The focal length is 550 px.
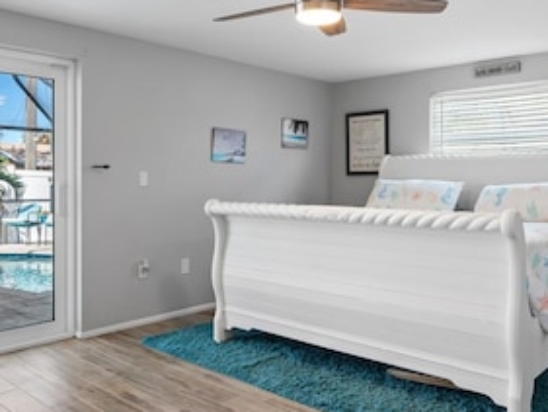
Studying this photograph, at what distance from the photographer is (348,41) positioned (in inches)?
170

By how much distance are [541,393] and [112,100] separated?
3.46 meters

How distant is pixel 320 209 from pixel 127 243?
1.85 meters

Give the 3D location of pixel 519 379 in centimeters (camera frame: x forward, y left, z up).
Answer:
(246, -111, -78)

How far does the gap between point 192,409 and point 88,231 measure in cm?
182

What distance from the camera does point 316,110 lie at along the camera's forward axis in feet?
19.7

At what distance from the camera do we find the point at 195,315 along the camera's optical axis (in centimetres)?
471

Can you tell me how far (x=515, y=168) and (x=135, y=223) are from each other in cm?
317

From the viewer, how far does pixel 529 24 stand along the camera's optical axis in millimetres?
3754

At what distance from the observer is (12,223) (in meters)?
3.87

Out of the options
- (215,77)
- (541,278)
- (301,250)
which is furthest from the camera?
(215,77)

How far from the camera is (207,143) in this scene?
4.91m

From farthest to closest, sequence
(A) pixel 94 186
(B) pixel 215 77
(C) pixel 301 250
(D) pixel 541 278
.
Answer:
(B) pixel 215 77
(A) pixel 94 186
(C) pixel 301 250
(D) pixel 541 278

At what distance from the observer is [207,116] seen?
4.91 m

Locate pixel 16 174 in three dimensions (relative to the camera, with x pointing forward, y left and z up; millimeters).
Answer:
(3869, 1773, 217)

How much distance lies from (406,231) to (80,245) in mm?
2424

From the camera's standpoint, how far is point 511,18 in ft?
11.9

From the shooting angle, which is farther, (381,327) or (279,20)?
(279,20)

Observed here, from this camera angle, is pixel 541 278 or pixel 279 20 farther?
pixel 279 20

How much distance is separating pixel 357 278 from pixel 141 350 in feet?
5.34

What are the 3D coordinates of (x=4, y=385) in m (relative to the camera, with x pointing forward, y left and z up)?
(3.16, 1.51, -1.01)

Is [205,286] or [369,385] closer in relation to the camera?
[369,385]

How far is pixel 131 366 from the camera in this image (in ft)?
11.3
